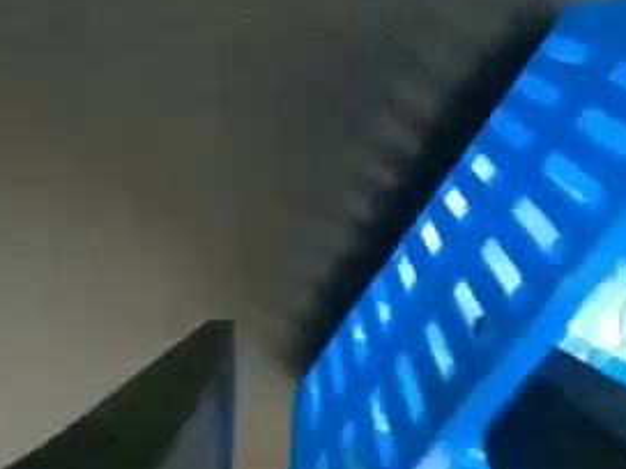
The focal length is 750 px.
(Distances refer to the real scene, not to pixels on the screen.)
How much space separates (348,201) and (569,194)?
5.3 centimetres

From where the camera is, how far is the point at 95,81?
12.1cm

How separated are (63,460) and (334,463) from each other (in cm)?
5.4

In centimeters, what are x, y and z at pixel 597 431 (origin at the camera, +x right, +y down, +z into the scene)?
(2.7, 1.9, 7.3)

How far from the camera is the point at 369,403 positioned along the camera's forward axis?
112mm

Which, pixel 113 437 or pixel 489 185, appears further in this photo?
pixel 489 185

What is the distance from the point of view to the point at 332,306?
14.9 cm

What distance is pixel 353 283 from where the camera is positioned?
0.485ft

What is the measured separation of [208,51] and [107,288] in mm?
48

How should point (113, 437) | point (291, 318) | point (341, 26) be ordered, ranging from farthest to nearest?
point (291, 318) → point (341, 26) → point (113, 437)

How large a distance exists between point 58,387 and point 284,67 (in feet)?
0.251

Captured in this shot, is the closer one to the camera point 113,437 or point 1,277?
point 113,437

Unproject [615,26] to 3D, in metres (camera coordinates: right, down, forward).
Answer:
(0.043, -0.029, 0.106)

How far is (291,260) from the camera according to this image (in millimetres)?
142

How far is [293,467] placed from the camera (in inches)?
4.86

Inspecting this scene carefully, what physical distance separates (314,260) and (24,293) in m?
0.054

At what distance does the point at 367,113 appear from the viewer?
13.1cm

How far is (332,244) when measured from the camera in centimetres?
14.3

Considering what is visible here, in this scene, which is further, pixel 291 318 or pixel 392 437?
pixel 291 318

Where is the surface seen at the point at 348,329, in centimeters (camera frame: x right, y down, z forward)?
(0.7, 1.8, 14.2)

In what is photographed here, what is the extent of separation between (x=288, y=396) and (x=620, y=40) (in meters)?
0.094

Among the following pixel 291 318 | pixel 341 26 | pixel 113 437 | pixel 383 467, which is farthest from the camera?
pixel 291 318

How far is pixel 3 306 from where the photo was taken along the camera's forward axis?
0.448 feet
